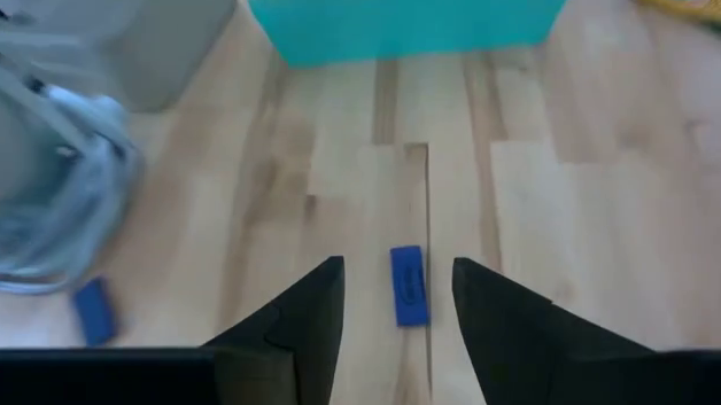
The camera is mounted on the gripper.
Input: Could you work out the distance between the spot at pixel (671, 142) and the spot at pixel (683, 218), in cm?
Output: about 5.8 centimeters
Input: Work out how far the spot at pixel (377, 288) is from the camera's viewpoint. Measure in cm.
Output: about 22.1 centimeters
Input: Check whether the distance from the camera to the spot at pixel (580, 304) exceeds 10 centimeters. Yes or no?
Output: yes
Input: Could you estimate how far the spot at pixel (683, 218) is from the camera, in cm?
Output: about 21.2 centimeters
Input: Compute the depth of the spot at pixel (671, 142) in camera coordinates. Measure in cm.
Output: about 24.0 centimeters
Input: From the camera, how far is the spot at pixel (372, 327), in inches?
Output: about 8.2 inches
